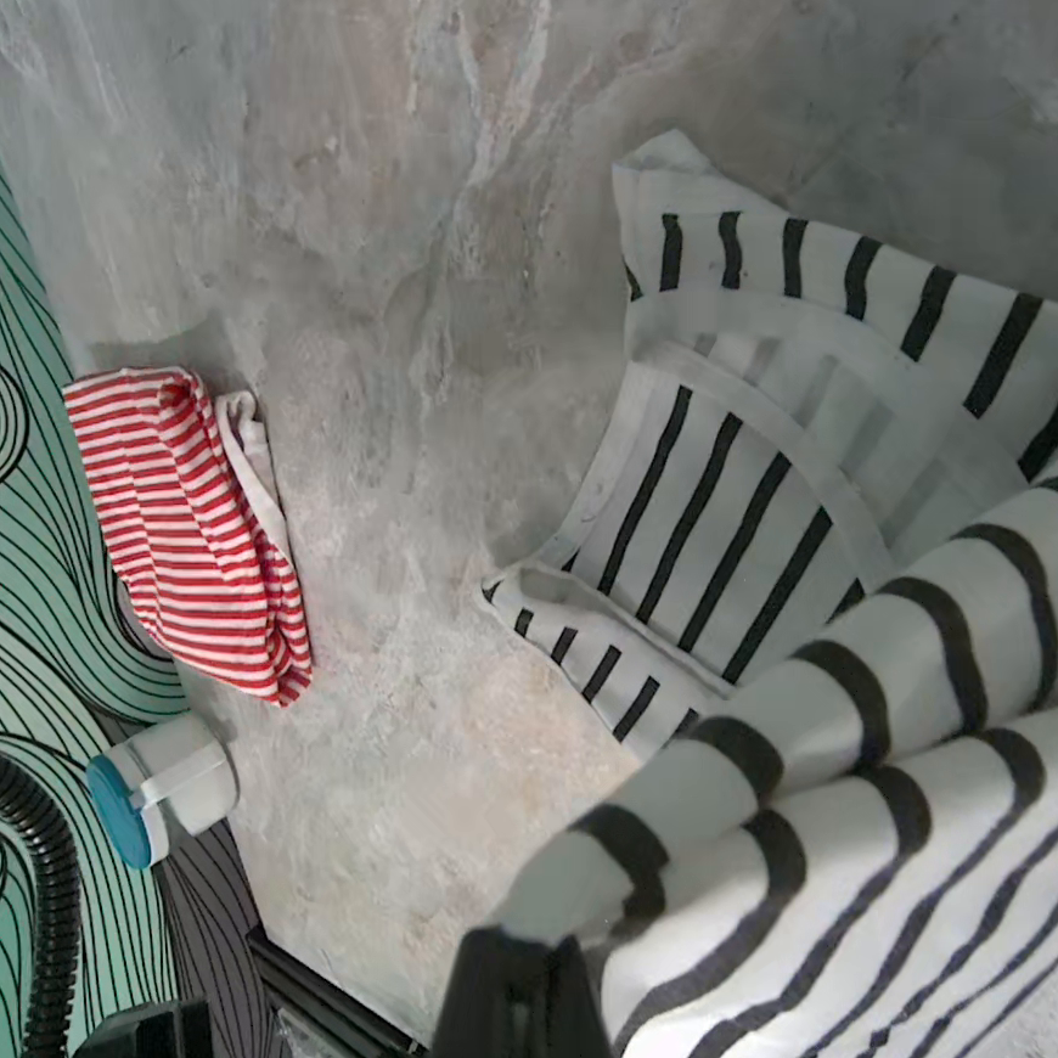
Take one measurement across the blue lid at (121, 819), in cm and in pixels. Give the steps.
Real span ≈ 8.5 cm
Opposite edges: (95, 757), (142, 868)
Span in pixels = √((142 − 95)² + (868 − 757)²) = 121 px
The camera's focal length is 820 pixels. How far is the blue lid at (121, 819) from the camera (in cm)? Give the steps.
Depth = focal length × real span ÷ span in pixels = 820 × 8.5 ÷ 121 = 57.6 cm
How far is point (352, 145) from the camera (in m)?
0.33
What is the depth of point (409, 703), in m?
0.43
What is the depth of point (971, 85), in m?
0.18
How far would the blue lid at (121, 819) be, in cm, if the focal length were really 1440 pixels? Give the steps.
Depth = focal length × real span ÷ span in pixels = 1440 × 8.5 ÷ 121 = 101.2 cm
